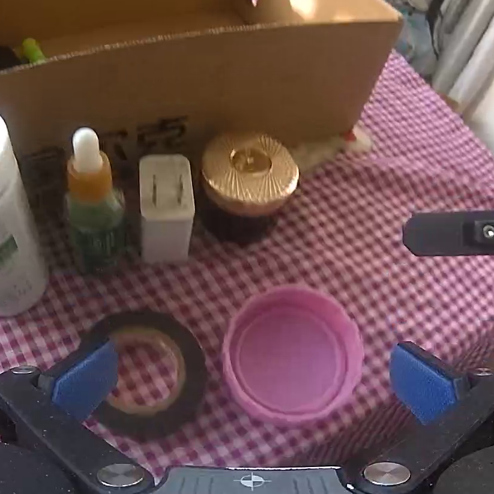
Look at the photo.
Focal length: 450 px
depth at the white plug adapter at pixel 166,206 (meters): 0.214
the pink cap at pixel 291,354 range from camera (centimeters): 22.6
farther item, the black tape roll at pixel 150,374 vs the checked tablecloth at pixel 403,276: checked tablecloth
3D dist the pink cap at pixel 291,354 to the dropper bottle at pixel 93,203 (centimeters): 12.3
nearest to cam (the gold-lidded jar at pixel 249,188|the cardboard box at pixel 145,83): cardboard box
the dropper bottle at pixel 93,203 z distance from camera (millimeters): 181
